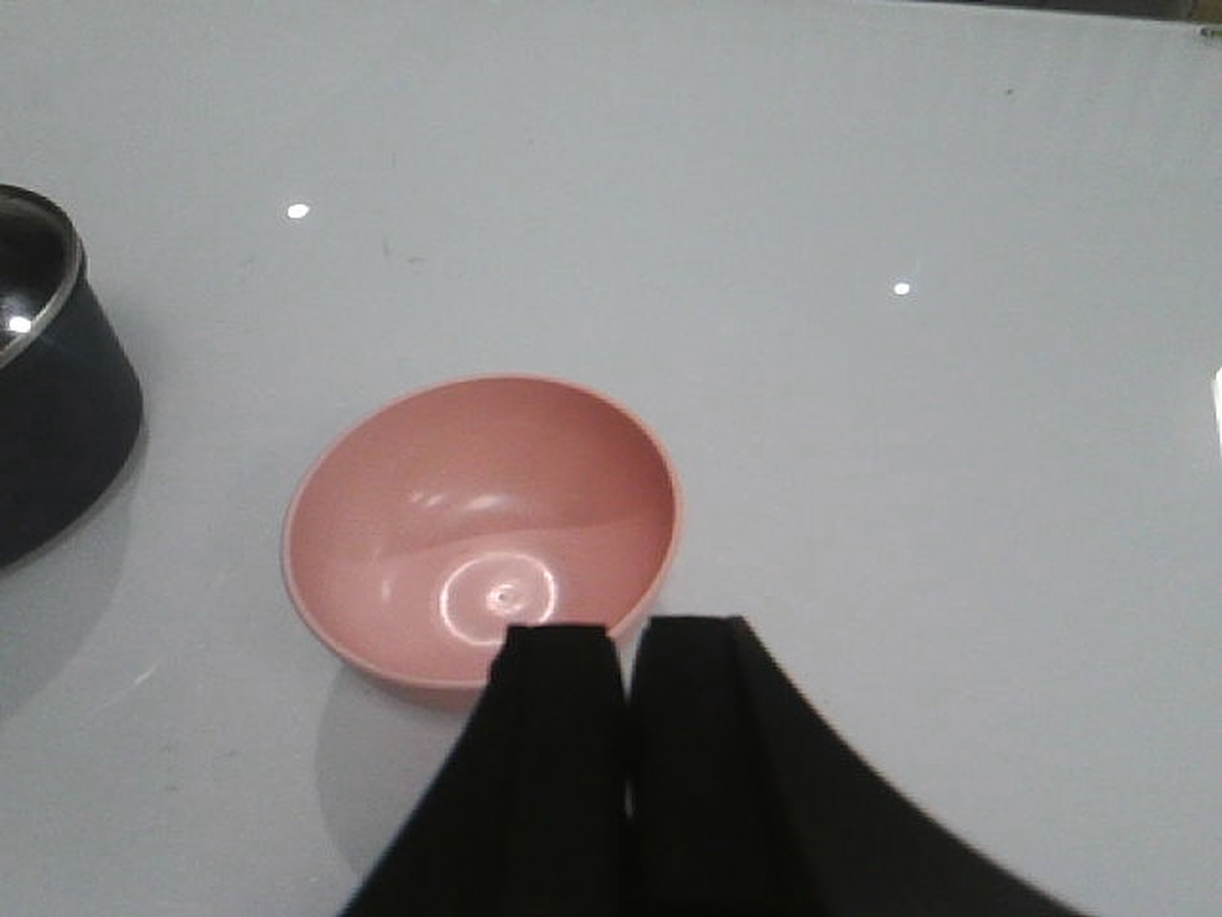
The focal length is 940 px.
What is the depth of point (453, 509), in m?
0.37
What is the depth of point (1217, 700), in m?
0.33
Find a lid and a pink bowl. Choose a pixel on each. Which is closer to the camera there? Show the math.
Lid: at (41, 243), depth ≈ 43.0 cm
Pink bowl: at (489, 505), depth ≈ 37.3 cm
Depths: 37.3 < 43.0
Closer: pink bowl
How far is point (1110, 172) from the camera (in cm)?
55.3
